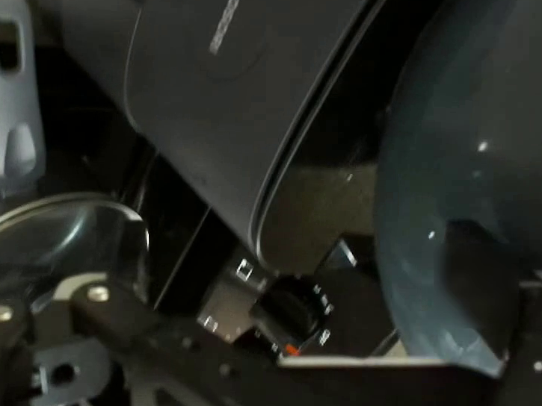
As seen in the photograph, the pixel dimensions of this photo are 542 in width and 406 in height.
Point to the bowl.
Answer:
(441, 163)

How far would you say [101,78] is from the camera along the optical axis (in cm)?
37.2

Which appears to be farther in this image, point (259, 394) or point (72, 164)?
point (72, 164)

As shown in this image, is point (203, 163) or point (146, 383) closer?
point (146, 383)

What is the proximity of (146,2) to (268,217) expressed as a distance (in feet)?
0.473

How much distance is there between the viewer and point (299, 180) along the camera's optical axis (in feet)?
0.910

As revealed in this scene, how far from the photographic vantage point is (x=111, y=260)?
48.3 centimetres

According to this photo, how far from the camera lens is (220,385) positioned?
0.083m

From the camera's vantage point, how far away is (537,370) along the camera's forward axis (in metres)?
0.093

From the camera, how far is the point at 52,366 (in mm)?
108

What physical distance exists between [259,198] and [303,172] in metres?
0.026

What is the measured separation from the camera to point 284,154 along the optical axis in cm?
26.1

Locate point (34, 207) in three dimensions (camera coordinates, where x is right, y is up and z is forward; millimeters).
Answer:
(-164, -3, 364)

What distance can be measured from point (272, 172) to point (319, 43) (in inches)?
2.52

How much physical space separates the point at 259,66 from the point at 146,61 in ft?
0.297

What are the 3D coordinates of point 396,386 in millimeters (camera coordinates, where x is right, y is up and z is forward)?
(20, -30, 96)

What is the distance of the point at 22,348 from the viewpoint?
0.314ft

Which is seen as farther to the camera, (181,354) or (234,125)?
(234,125)
